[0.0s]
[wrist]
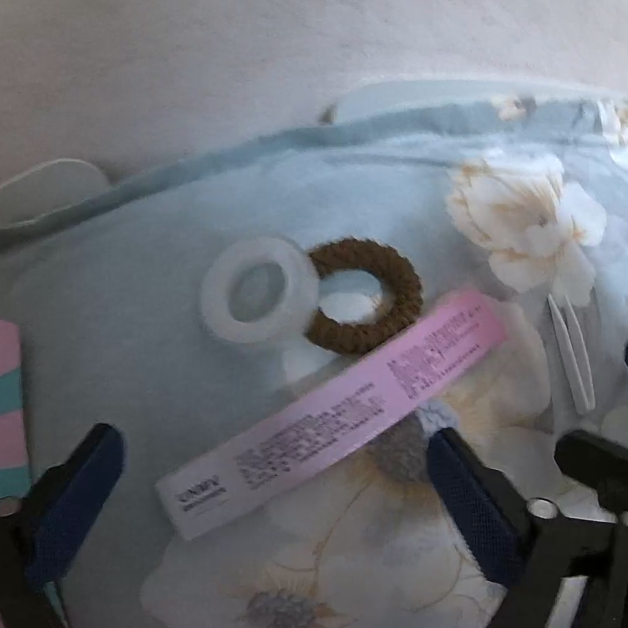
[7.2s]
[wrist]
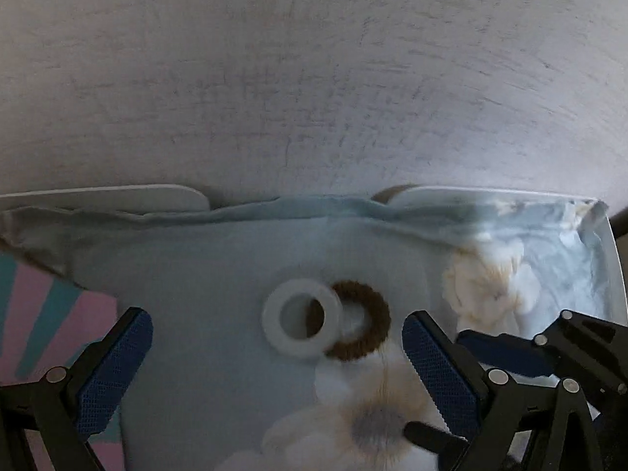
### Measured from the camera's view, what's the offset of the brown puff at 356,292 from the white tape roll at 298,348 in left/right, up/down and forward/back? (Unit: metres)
0.030 right, 0.025 up, 0.012 forward

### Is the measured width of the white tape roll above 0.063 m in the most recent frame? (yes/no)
no

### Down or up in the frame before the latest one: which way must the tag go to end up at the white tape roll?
up

